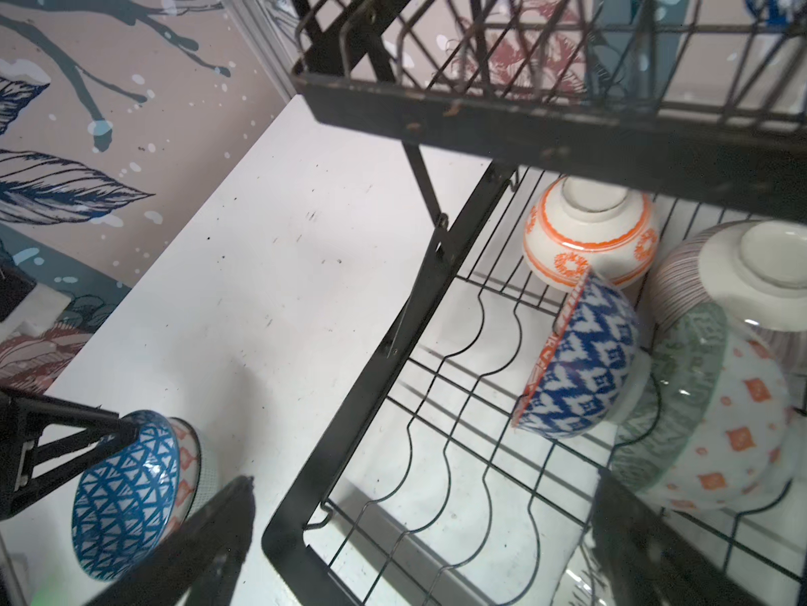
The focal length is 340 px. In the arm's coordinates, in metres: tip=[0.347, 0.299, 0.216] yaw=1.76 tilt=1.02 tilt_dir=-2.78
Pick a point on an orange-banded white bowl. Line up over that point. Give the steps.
Orange-banded white bowl: pixel (592, 236)
Spot straight below the gripper: (492, 504)
Error right in the image ≈ 0.102 m
Error up in the image ≈ 0.165 m
Image right, in the arm's axes = (cos(yaw), sin(yaw)) = (cos(1.76), sin(1.76)) = (-0.188, 0.982)
Image up, in the arm's axes = (-sin(yaw), cos(yaw)) = (-0.982, -0.188)
Move = error right * image right + error up * image up = 0.102 * (-0.188, 0.982) + 0.165 * (-0.982, -0.188) = (-0.181, 0.069) m
New position = tip + move = (0.347, 0.299) + (-0.181, 0.069) = (0.166, 0.368) m
Distance to move = sqrt((-0.181)^2 + 0.069^2) = 0.194 m
Already lined up (within 0.02 m)? 0.194 >= 0.02, so no
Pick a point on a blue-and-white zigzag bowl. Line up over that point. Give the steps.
Blue-and-white zigzag bowl: pixel (582, 367)
Spot straight below the gripper: (492, 504)
Error right in the image ≈ 0.065 m
Error up in the image ≈ 0.058 m
Image right, in the arm's axes = (cos(yaw), sin(yaw)) = (cos(1.76), sin(1.76)) = (-0.188, 0.982)
Image up, in the arm's axes = (-sin(yaw), cos(yaw)) = (-0.982, -0.188)
Move = error right * image right + error up * image up = 0.065 * (-0.188, 0.982) + 0.058 * (-0.982, -0.188) = (-0.069, 0.053) m
New position = tip + move = (0.347, 0.299) + (-0.069, 0.053) = (0.278, 0.352) m
Distance to move = sqrt((-0.069)^2 + 0.053^2) = 0.087 m
Already lined up (within 0.02 m)? 0.087 >= 0.02, so no
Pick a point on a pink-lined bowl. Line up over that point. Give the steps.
Pink-lined bowl: pixel (759, 294)
Spot straight below the gripper: (492, 504)
Error right in the image ≈ 0.181 m
Error up in the image ≈ 0.101 m
Image right, in the arm's axes = (cos(yaw), sin(yaw)) = (cos(1.76), sin(1.76)) = (-0.188, 0.982)
Image up, in the arm's axes = (-sin(yaw), cos(yaw)) = (-0.982, -0.188)
Move = error right * image right + error up * image up = 0.181 * (-0.188, 0.982) + 0.101 * (-0.982, -0.188) = (-0.133, 0.159) m
New position = tip + move = (0.347, 0.299) + (-0.133, 0.159) = (0.214, 0.458) m
Distance to move = sqrt((-0.133)^2 + 0.159^2) = 0.207 m
Already lined up (within 0.02 m)? 0.207 >= 0.02, so no
